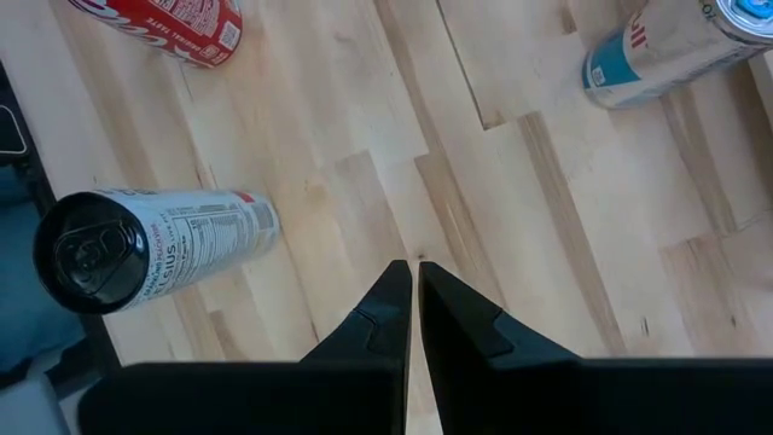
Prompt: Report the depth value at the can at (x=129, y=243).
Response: 16.9 cm

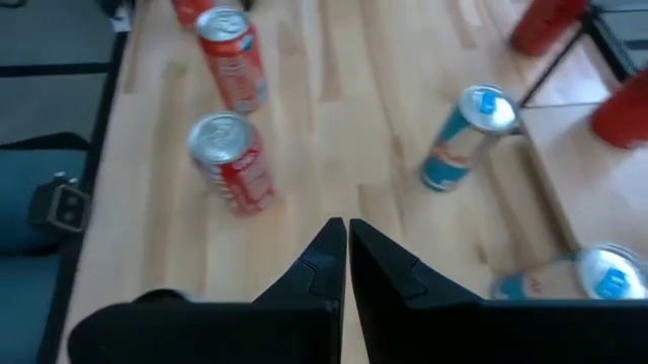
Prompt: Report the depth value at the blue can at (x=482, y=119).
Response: 28.3 cm

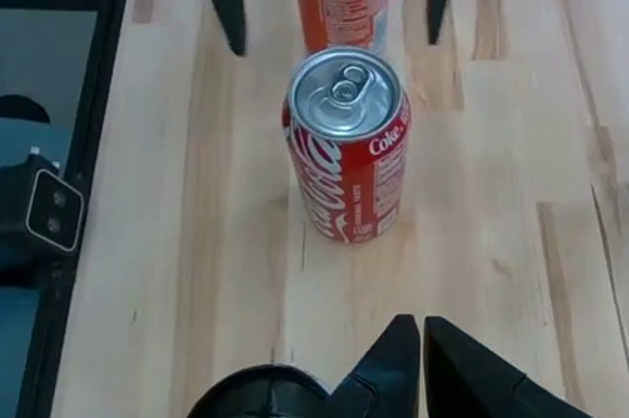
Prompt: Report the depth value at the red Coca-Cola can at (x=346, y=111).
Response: 22.5 cm

